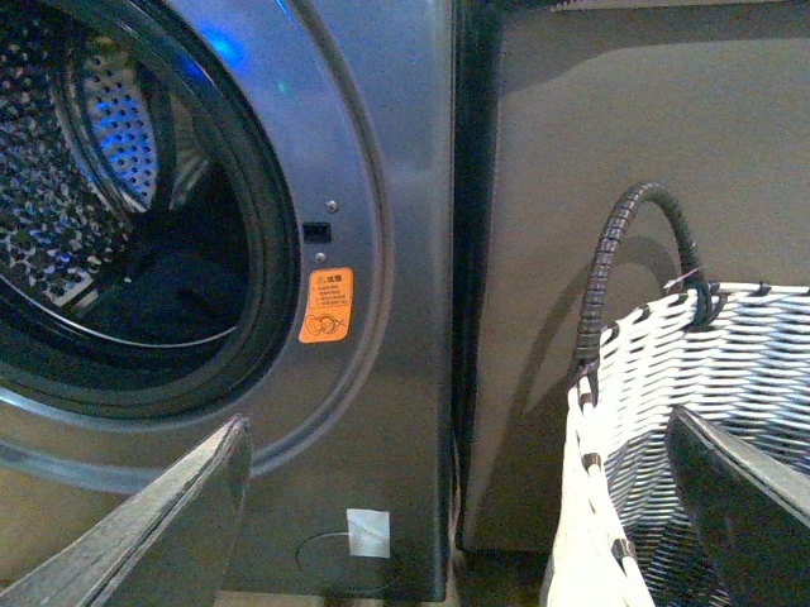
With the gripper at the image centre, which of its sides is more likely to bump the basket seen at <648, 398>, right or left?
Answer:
Right
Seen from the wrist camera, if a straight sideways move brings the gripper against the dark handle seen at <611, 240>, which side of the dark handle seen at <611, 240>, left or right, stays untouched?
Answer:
Right
